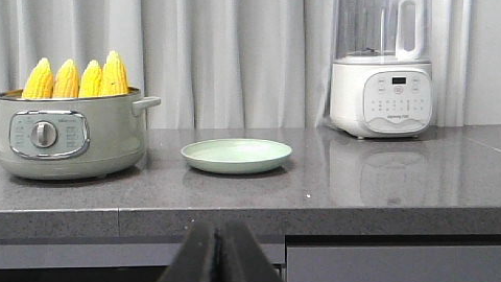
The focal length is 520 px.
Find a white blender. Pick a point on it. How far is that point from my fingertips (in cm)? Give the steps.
Where the fingertips would meet: at (222, 260), depth: about 12.0 cm
White blender: at (381, 90), depth: about 109.4 cm
Forward = object depth - fingertip depth = 109.4 - 12.0 = 97.4 cm
Right of the fingertips: about 33.3 cm
Down from the fingertips: about -11.4 cm
Distance = sqrt(forward^2 + right^2 + down^2) = sqrt(97.4^2 + 33.3^2 + (-11.4)^2) = 103.6 cm
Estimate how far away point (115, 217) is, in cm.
69.5
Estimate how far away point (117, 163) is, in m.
0.834
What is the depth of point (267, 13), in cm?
128.3
